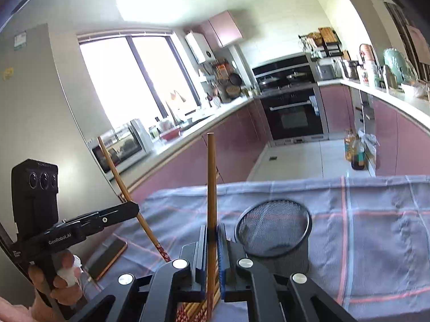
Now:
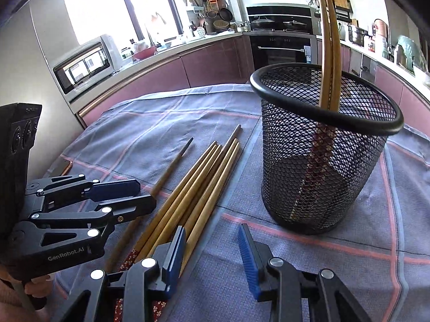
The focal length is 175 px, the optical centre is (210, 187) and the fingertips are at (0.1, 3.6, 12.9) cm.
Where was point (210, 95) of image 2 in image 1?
[227, 196]
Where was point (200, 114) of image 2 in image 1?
[221, 215]
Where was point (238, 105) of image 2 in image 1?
[246, 205]
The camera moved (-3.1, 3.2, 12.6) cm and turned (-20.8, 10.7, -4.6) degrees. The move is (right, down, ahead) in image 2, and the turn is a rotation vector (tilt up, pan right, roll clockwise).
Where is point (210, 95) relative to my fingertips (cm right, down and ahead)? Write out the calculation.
In image 1: (227, 196)
Lens distortion: too large to triangulate
Estimated depth ≈ 28.3 cm
Right of the camera ≈ -0.1 cm
Down from the camera ≈ -16.6 cm
From the fingertips = (right, down, depth) − fingertips = (-0.1, -16.6, 28.3) − (0.1, 3.6, 12.9) = (-0.2, -20.2, 15.4) cm
Between the fingers? no
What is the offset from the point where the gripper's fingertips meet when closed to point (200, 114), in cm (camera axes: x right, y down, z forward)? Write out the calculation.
In image 1: (221, 215)
Lens distortion: too large to triangulate
Estimated depth ≈ 24.9 cm
Right of the camera ≈ -1.4 cm
Down from the camera ≈ -11.2 cm
From the fingertips = (right, down, depth) − fingertips = (-1.4, -11.2, 24.9) − (0.1, 3.6, 12.9) = (-1.5, -14.8, 12.0) cm
Between the fingers? no
